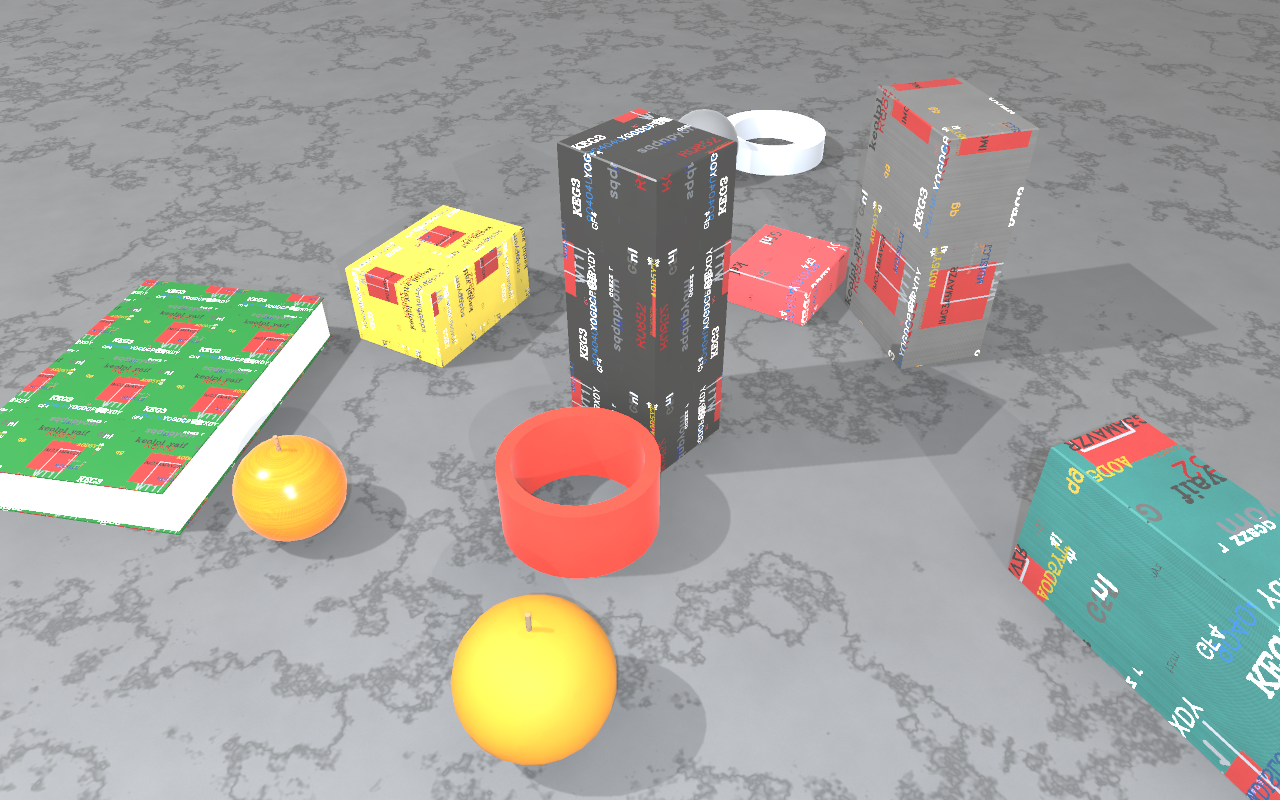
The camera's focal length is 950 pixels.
nearer the camera, point <209, 260> or the book at <155, 404>:
the book at <155, 404>
further back: the box at <439, 284> or point <1253, 555>:
the box at <439, 284>
point <15, 528> depth estimate:
56.1 cm
point <926, 327> camera range:
66.3 cm
point <936, 193> depth beyond point <1171, 714>:
14.3 cm
point <1178, 691> distance to camera:
44.6 cm
distance the book at <155, 404> to the box at <439, 284>:
19.5 cm
3D dist point <1178, 691> to point <926, 327>:
29.2 cm
